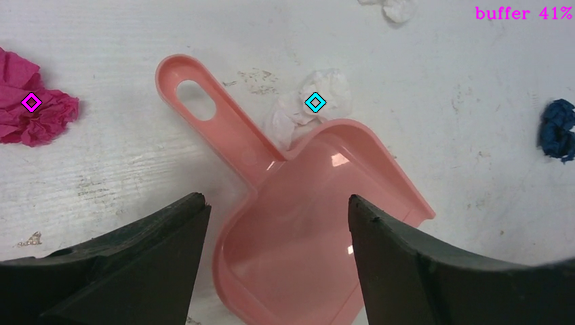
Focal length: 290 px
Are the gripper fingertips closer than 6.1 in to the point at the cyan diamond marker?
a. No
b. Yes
b.
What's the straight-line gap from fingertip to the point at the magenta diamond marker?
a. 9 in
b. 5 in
b.
